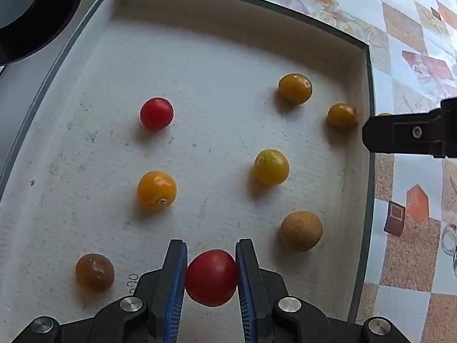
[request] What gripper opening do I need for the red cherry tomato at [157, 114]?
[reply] 0.021 metres.
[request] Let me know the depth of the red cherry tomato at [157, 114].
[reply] 0.170 metres.
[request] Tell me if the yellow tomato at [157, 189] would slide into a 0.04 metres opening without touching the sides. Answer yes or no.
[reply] Yes.
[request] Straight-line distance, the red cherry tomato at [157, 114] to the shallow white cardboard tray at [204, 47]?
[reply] 0.076 metres.
